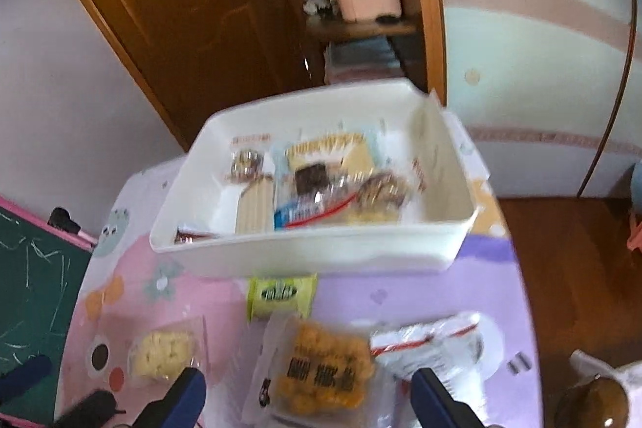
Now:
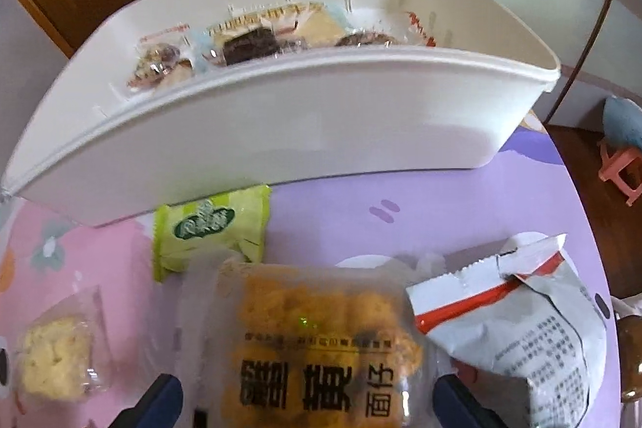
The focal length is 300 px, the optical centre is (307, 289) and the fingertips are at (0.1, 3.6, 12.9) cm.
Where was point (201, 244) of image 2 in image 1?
[277, 304]
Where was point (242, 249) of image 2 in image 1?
[299, 310]
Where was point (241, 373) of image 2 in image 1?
[290, 364]
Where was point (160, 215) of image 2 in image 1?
[252, 284]
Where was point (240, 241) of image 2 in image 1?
[298, 306]
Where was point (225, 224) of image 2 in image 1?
[291, 296]
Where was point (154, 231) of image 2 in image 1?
[248, 292]
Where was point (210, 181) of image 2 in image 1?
[284, 270]
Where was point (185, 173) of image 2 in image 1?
[271, 265]
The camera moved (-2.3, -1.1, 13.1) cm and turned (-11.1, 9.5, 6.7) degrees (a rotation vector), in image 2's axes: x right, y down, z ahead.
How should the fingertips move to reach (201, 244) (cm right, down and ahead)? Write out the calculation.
Same point in image 1: (277, 304)
Lens distortion: too large to triangulate
Estimated depth ≈ 14.6 cm
Right of the camera ≈ -5.5 cm
Down from the camera ≈ -2.3 cm
From the fingertips = (right, down, depth) − fingertips = (-5.5, -2.3, 14.6) − (0.1, 3.6, 12.9) = (-5.6, -5.9, 1.7) cm
Between the fingers? no
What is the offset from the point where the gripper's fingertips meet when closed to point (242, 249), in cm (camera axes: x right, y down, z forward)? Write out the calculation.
Same point in image 1: (299, 310)
Lens distortion: small
Without the rotation = (299, 310) rotated by (11.1, -9.5, -6.7) degrees = (247, 255)
Parallax in y = 255 − 249 = 6 px, too small to triangulate
Estimated depth ≈ 14.2 cm
Right of the camera = (x − centre x) × depth / focal length = (242 − 307) × 14.2 / 300 = -3.1 cm
Down from the camera = (y − centre y) × depth / focal length = (249 − 289) × 14.2 / 300 = -1.9 cm
From the fingertips = (right, down, depth) − fingertips = (-3.1, -1.9, 14.2) − (0.1, 3.6, 12.9) = (-3.2, -5.5, 1.3) cm
Between the fingers? no
